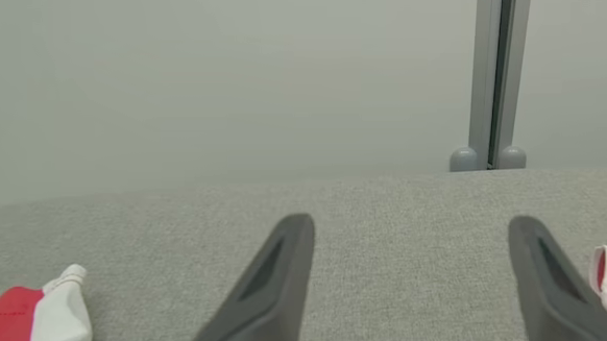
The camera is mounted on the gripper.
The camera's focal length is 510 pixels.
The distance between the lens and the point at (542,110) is 66.4 cm.
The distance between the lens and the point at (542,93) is 65.2 cm.
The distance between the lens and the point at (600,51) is 61.3 cm.
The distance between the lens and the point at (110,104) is 74.5 cm.
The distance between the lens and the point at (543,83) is 64.7 cm.
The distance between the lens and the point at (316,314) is 27.0 cm.
